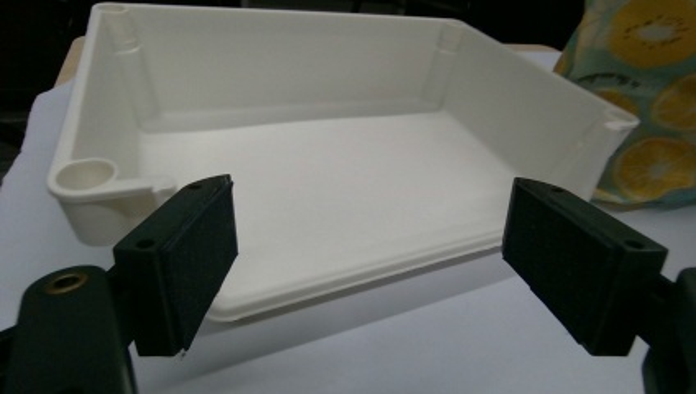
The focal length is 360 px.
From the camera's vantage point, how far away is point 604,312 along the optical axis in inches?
2.82

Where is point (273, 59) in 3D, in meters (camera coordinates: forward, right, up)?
(0.290, -0.059, 0.111)

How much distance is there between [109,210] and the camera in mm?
109

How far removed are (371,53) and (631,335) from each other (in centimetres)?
29.3

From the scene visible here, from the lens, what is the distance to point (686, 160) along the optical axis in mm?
250

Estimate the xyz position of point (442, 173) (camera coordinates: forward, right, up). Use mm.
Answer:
(281, 76, 18)

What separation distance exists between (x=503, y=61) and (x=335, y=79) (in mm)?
143

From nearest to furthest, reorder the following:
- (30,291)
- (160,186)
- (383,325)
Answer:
1. (30,291)
2. (160,186)
3. (383,325)

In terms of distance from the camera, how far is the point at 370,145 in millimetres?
295

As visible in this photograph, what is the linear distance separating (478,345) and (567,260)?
4.35 inches

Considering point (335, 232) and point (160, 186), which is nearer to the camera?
point (160, 186)

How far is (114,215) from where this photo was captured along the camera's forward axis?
0.11m

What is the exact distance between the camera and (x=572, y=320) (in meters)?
0.08

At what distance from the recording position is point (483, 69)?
315 mm

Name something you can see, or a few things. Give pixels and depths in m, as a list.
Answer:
- bag (649,105): 0.234 m

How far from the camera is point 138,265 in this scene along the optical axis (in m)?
0.07

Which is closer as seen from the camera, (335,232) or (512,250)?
(512,250)

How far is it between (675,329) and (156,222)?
9.9cm
